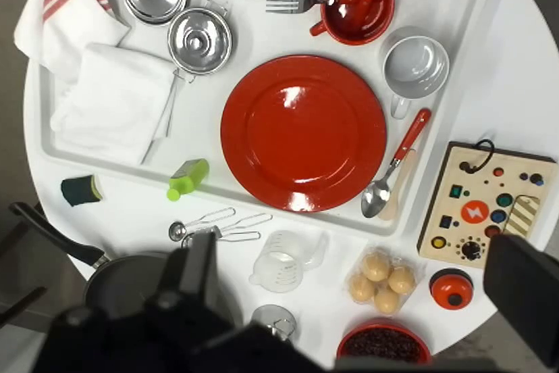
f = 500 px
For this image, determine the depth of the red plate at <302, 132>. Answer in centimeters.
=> approximately 77.6 cm
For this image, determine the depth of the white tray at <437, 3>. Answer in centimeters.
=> approximately 66.0 cm
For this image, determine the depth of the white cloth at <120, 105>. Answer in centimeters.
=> approximately 79.3 cm
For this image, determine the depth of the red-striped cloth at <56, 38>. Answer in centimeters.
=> approximately 75.1 cm
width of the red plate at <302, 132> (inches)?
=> approximately 10.2 in
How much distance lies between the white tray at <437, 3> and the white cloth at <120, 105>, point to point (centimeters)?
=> approximately 49.1 cm
